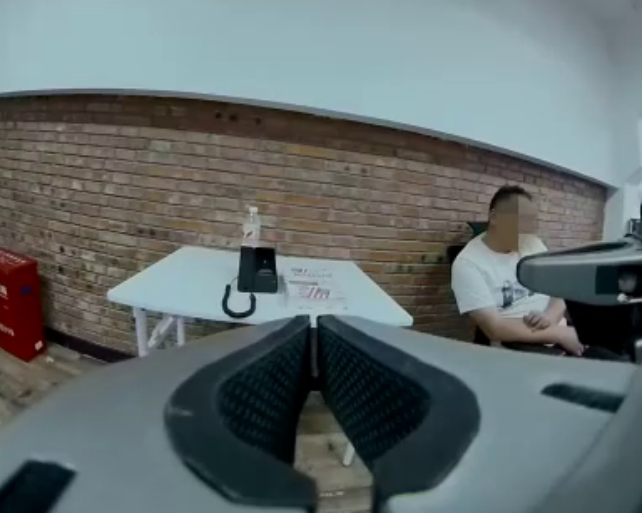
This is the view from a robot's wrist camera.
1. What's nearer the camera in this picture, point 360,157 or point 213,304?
point 213,304
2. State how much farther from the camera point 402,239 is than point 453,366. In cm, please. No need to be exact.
121
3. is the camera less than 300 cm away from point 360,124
yes
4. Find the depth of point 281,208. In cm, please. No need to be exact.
114
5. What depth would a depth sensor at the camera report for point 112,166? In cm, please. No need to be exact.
96
